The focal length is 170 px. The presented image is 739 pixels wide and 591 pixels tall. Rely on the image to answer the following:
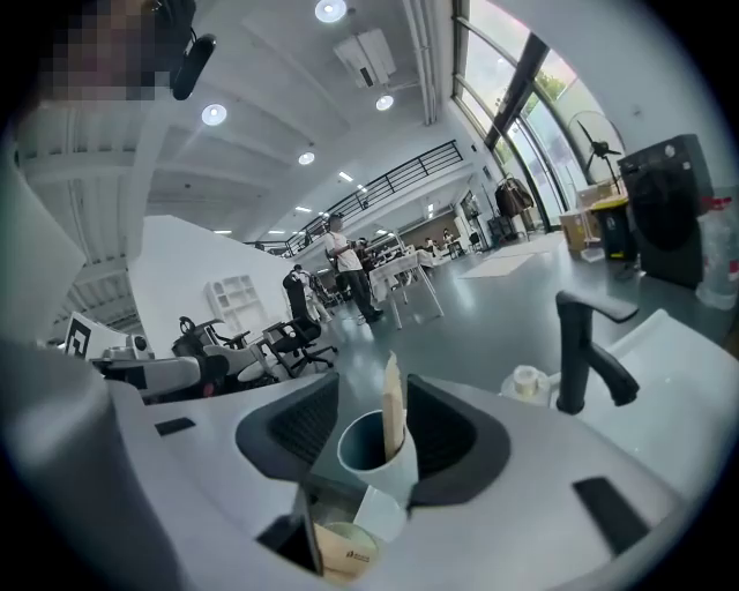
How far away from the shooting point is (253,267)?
11.698 feet

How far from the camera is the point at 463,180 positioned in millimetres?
4640

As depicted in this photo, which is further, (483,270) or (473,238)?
(473,238)

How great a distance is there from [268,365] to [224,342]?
118.5cm

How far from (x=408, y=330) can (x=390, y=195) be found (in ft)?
15.097

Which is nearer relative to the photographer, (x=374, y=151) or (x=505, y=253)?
(x=505, y=253)

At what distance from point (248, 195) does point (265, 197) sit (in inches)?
27.70

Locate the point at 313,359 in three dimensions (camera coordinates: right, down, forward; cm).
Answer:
(-66.4, 77.4, 184.3)

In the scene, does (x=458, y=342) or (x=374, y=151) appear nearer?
(x=458, y=342)

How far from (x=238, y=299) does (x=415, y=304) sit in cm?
330.4

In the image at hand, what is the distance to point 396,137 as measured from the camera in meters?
4.560

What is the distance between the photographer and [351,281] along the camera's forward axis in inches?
98.46

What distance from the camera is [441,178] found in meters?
4.396

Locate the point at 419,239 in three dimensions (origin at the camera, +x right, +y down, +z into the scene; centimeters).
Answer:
(199.9, -218.2, 700.3)

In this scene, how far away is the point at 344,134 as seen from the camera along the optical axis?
451.7 centimetres

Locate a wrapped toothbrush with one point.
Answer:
[393,411]

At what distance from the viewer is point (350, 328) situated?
117.12 inches

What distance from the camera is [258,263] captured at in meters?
3.746
